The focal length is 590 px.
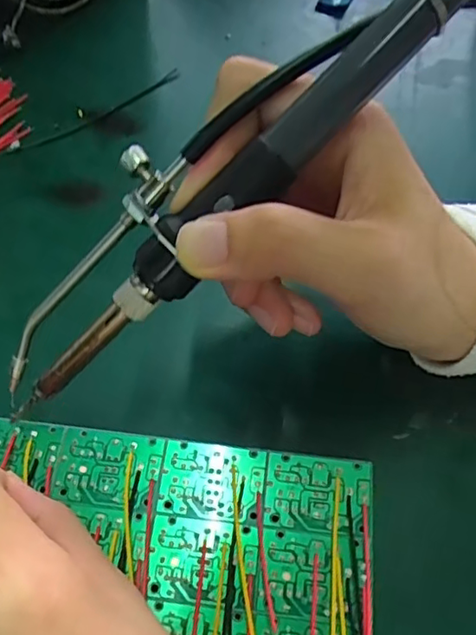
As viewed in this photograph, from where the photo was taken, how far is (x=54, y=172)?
0.283 meters

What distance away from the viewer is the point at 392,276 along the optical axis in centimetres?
16.0

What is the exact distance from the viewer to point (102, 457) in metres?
0.193

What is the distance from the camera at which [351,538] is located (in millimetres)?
181

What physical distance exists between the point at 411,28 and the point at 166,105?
183 millimetres

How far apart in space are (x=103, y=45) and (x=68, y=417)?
0.727 feet

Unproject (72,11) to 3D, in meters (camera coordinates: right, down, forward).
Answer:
(-0.094, -0.172, 0.344)

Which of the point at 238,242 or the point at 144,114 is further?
the point at 144,114

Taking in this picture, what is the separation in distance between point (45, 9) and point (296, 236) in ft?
0.860

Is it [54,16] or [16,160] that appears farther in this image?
[54,16]

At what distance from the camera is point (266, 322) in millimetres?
186

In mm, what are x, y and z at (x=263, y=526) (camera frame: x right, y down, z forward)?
(8, 67, 183)

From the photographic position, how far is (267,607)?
6.68 inches

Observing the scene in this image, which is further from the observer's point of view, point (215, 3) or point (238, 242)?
point (215, 3)

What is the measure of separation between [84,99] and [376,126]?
193 millimetres

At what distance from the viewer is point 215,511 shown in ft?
0.605

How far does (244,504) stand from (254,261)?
8.3 cm

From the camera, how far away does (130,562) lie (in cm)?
17.5

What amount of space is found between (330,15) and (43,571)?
0.342 metres

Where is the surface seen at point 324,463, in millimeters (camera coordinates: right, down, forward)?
(29, 49, 194)

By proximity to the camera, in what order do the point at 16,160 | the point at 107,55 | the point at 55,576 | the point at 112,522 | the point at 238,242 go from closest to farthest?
the point at 55,576, the point at 238,242, the point at 112,522, the point at 16,160, the point at 107,55

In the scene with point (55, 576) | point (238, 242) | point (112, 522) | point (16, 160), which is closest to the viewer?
point (55, 576)

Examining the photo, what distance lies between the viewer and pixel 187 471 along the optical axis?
0.192m
